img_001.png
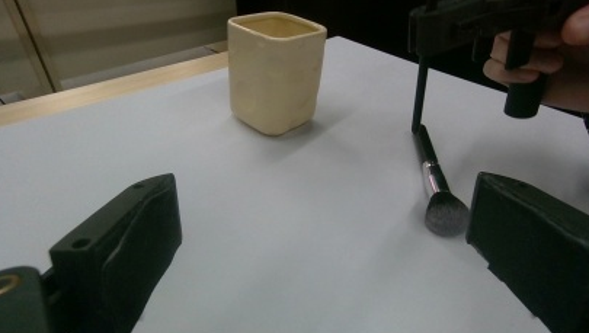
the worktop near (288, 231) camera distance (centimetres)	25.1
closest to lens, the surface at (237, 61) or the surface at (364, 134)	surface at (237, 61)
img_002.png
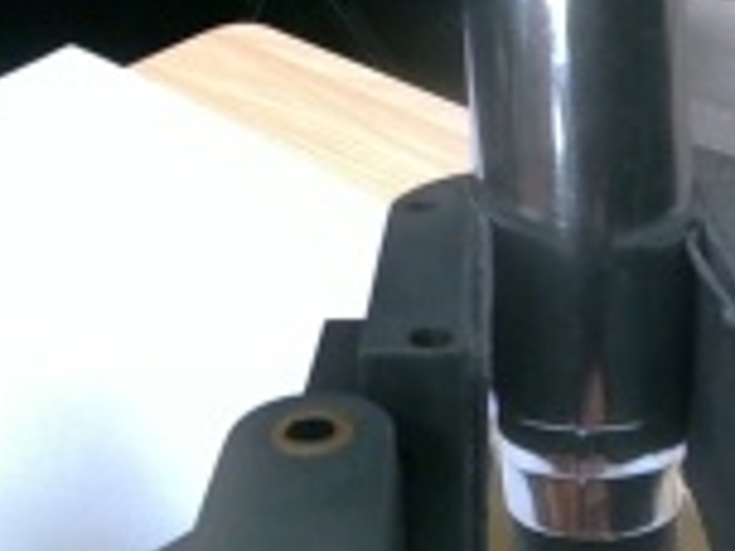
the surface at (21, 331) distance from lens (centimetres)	37.2
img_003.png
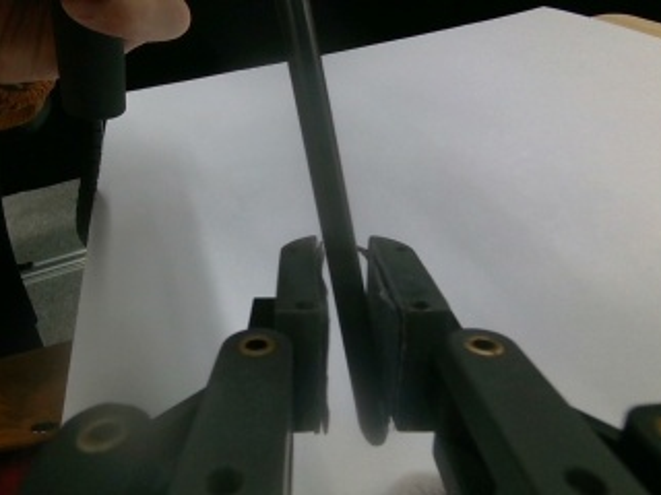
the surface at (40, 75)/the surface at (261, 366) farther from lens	surface at (40, 75)
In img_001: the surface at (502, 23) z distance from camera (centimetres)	18.7
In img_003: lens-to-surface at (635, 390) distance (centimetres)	17.4
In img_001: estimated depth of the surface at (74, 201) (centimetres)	25.2
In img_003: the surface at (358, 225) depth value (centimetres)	25.9
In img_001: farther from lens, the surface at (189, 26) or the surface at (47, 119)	surface at (189, 26)
